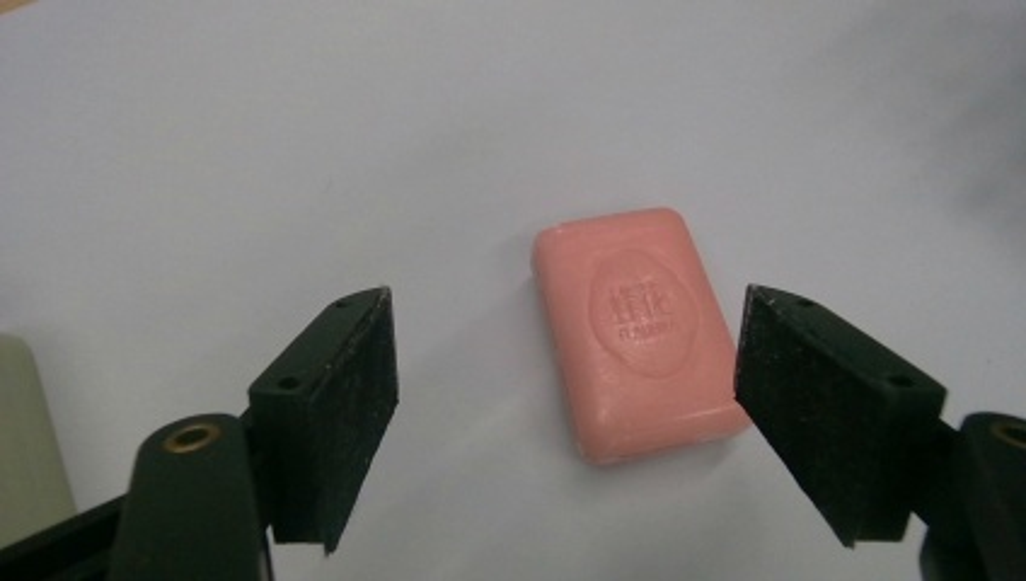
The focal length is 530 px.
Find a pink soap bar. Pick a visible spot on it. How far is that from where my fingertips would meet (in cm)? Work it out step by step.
Where the fingertips would meet: at (558, 325), depth ≈ 11.4 cm
Pink soap bar: at (635, 318), depth ≈ 16.2 cm
Ahead = object depth - fingertip depth = 16.2 - 11.4 = 4.8 cm
Right of the fingertips ≈ 2.8 cm
Down from the fingertips ≈ 0.1 cm
Distance = sqrt(ahead^2 + right^2 + down^2) = sqrt(4.8^2 + 2.8^2 + 0.1^2) = 5.6 cm
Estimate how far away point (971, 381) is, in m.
0.179
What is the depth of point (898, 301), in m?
0.193
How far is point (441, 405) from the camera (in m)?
0.176
